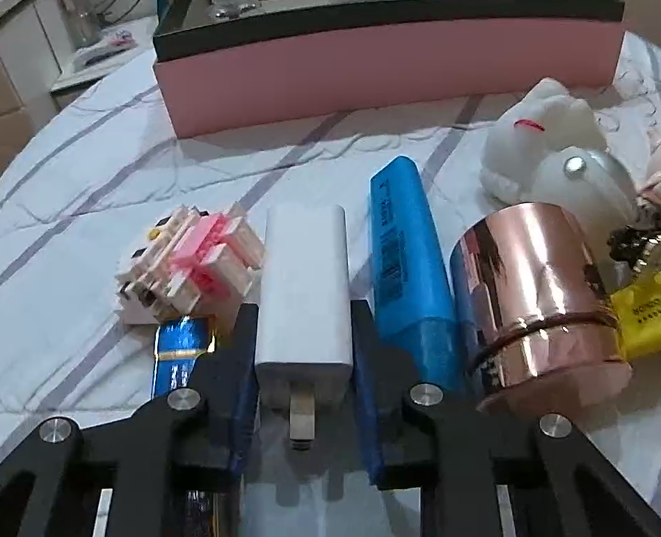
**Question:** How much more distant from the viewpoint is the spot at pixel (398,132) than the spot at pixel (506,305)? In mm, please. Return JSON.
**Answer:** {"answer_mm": 97}

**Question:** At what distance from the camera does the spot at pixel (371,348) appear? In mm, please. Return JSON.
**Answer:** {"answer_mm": 98}

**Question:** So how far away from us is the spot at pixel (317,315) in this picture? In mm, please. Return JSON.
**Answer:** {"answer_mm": 102}

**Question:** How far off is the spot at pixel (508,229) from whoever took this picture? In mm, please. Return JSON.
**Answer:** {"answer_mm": 110}

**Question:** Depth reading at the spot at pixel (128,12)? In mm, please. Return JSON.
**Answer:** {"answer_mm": 1054}

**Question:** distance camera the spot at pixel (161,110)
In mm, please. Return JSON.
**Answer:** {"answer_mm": 224}

